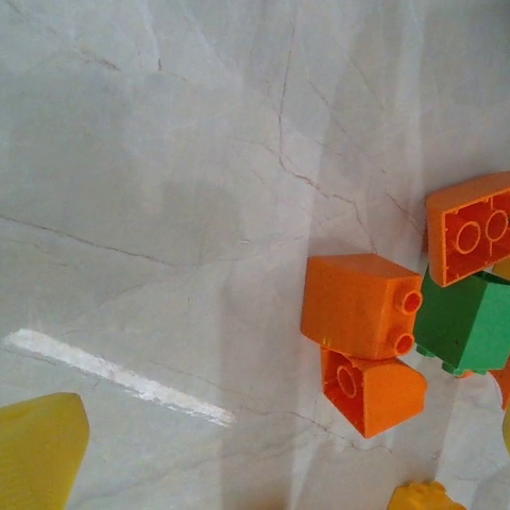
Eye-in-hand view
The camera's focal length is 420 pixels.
Would the green cube-shaped brick @ <469, 321> need to be nudged right or left to be horizontally centred in the image?
Left
In the direction the gripper is pointing, would moving 3 cm take the fingertips beyond the green cube-shaped brick @ <469, 321>?
No
